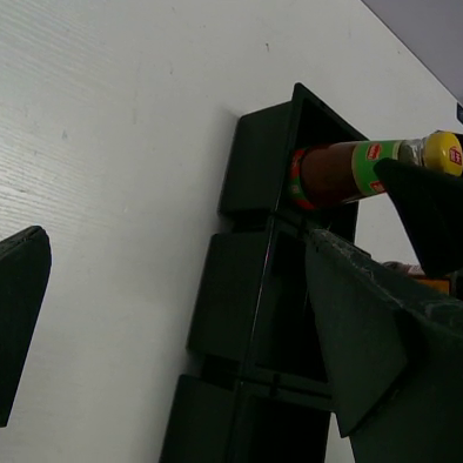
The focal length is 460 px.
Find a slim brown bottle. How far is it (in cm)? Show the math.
Location: (330, 174)
Edge pixels: (289, 183), (460, 148)
Size in pixels = sqrt((460 - 289)**2 + (183 - 148)**2) = 175 px
Actual size ~ 12.3 cm
Depth = focal length * actual size / size in pixels = 460 * 12.3 / 175 = 32.3 cm
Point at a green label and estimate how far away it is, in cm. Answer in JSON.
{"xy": [367, 154], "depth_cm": 33.1}
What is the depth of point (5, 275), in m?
0.116
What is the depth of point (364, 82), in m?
0.615
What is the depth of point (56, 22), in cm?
34.4
